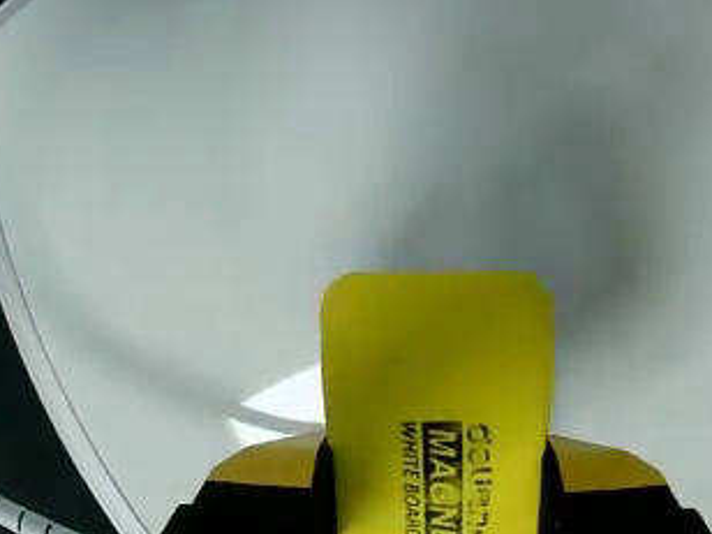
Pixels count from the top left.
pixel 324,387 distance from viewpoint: 99 mm
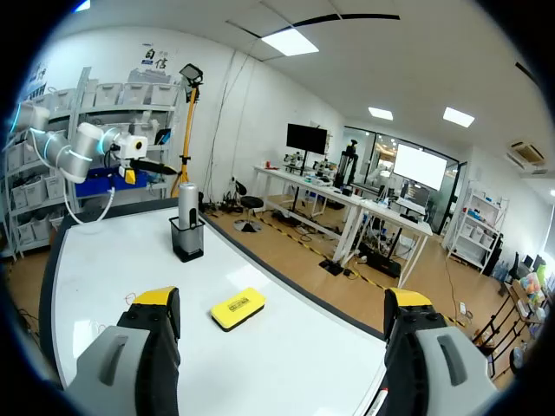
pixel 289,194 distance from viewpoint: 4239 mm
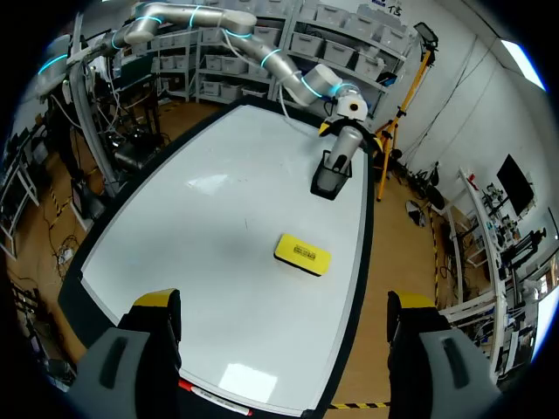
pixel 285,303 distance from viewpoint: 315 mm
